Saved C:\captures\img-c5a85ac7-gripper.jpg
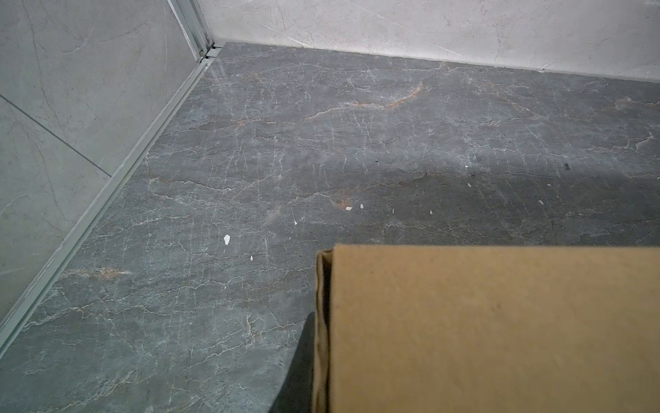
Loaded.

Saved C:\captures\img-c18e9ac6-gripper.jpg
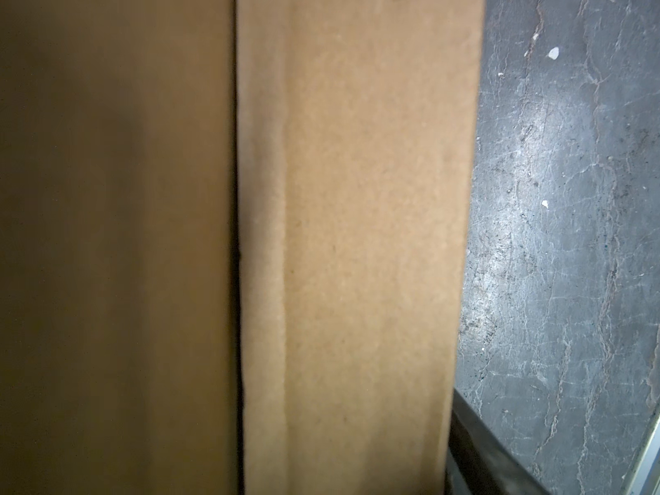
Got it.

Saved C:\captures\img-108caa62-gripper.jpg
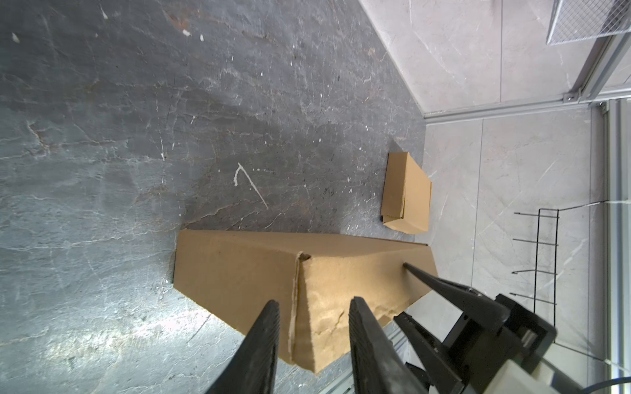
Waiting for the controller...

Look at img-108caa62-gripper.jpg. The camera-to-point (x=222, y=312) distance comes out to 153 mm.
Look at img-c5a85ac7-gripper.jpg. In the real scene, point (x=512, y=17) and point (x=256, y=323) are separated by 494 mm, point to point.
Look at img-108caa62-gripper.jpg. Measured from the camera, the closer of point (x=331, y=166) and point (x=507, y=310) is point (x=507, y=310).
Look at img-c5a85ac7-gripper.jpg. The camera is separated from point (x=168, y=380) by 182 mm.
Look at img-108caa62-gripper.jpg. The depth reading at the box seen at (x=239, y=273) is 147 mm.
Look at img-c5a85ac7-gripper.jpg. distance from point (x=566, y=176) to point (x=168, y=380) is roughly 432 mm
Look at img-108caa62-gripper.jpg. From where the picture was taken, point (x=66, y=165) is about 156 mm away.
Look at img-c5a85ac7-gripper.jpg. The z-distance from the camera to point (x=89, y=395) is 180 mm.
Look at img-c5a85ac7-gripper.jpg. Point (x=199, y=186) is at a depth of 269 mm.
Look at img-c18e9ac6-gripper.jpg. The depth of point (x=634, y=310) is 200 mm.
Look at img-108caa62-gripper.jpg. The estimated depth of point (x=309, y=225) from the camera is 359 mm.
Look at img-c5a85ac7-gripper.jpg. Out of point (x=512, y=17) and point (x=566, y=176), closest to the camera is point (x=566, y=176).
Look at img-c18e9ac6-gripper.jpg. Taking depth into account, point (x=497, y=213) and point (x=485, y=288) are 55 mm apart.
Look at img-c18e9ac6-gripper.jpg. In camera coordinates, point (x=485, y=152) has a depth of 199 mm.
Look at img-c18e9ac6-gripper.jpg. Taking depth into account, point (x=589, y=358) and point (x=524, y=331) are 52 mm apart.
